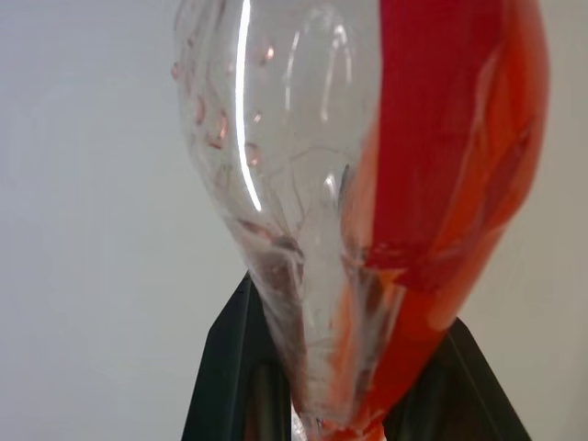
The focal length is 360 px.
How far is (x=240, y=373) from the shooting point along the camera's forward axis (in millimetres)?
60

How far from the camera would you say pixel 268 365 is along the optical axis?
0.207 feet

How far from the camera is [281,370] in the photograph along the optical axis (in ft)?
0.216

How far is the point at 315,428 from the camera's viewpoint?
2.78 inches
